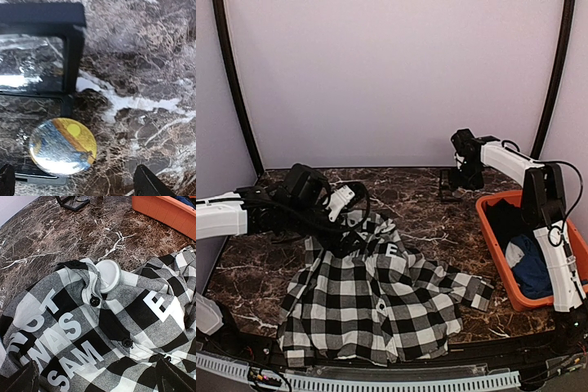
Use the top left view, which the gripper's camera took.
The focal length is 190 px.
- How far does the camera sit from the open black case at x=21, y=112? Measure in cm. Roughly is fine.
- About 13 cm.
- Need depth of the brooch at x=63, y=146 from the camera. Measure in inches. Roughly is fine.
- About 4 in.
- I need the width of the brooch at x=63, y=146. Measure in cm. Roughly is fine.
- About 4 cm.
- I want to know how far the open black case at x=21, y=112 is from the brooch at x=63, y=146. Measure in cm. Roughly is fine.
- About 4 cm.
